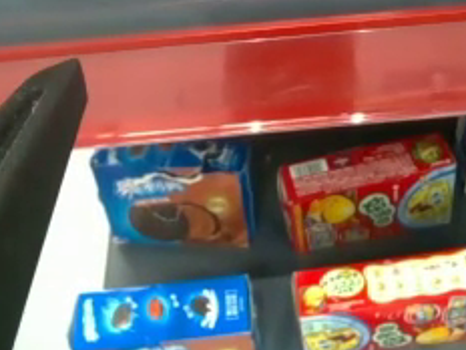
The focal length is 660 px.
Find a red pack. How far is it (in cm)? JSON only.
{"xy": [370, 192], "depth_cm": 56.3}
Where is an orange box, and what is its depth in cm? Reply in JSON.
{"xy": [410, 300], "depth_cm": 47.4}
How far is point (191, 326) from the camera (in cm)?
47.7
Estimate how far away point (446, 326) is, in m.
0.503
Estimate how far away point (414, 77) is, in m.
0.234
